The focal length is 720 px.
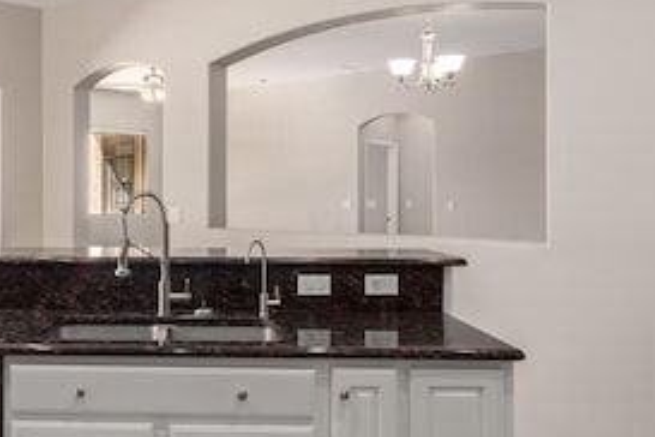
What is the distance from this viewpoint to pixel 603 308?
378cm

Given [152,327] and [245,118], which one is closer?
[152,327]

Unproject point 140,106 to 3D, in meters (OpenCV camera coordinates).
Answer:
(-2.54, -1.52, 9.46)

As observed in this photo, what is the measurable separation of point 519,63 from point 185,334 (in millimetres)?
6724

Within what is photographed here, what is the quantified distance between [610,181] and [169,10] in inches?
125

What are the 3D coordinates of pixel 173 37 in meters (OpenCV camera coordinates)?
(-1.15, -1.36, 5.23)

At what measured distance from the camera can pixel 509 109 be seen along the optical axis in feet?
27.5

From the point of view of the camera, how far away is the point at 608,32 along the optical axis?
372 cm

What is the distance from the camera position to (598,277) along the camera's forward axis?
3790mm

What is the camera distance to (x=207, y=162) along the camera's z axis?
5.13 meters

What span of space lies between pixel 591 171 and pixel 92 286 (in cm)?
245

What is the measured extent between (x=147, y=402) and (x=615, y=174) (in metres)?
2.57

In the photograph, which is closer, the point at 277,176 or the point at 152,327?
the point at 152,327

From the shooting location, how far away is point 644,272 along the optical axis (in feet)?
12.1

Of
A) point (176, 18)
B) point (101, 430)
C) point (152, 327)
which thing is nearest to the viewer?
point (101, 430)

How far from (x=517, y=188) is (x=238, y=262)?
20.4 ft

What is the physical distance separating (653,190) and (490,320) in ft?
3.20

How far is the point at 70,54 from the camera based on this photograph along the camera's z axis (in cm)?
589

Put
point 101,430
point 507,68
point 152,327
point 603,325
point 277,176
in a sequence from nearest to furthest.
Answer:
point 101,430, point 152,327, point 603,325, point 507,68, point 277,176

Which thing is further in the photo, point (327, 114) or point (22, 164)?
point (327, 114)

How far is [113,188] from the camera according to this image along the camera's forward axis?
9132mm

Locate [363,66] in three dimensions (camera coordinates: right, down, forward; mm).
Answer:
(360, -1806, 8781)

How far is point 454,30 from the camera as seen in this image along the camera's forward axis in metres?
7.10
